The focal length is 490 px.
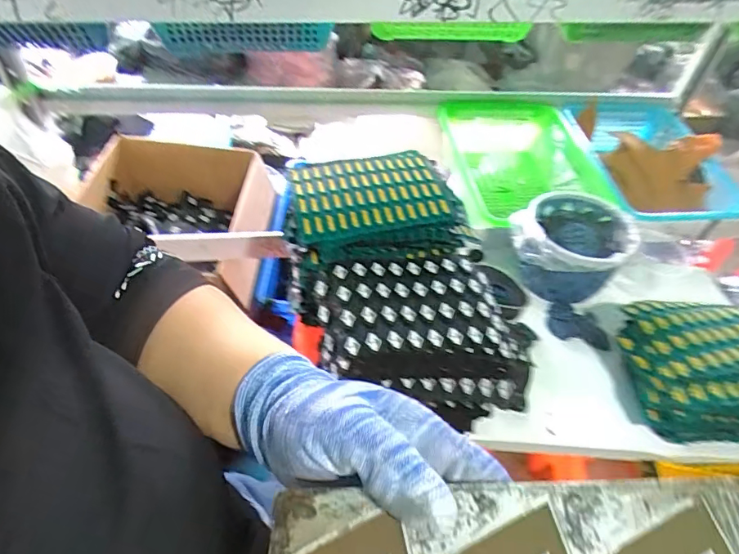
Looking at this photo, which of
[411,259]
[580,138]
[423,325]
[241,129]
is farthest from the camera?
[241,129]

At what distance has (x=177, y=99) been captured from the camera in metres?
1.052

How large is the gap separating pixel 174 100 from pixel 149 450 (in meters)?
0.999

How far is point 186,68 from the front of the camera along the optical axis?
2.569 m

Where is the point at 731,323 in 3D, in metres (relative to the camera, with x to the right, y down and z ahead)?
(0.513, 0.065, 0.692)

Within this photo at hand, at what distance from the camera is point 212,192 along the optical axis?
126.6cm

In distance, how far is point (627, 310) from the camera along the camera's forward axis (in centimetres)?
72.3

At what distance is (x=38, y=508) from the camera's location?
0.172m

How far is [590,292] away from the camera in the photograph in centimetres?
79.1

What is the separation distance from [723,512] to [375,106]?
1.006 m

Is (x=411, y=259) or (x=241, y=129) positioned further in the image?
(x=241, y=129)

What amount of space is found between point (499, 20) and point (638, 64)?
201.0 cm

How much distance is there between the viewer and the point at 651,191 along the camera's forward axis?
3.564 ft

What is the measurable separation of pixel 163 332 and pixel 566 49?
88.38 inches

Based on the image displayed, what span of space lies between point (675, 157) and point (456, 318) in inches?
31.97

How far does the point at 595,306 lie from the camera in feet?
2.702

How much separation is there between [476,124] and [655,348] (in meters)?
0.671

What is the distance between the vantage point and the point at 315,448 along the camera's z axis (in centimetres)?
20.7

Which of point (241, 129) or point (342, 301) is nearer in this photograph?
point (342, 301)

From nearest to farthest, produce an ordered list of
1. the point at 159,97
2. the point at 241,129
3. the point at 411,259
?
the point at 411,259 → the point at 159,97 → the point at 241,129

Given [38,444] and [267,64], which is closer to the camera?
[38,444]

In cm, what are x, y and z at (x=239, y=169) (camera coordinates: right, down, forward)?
(-31.7, -26.1, 118.6)

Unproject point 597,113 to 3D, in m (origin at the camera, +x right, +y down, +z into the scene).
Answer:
(0.512, -0.368, 1.097)
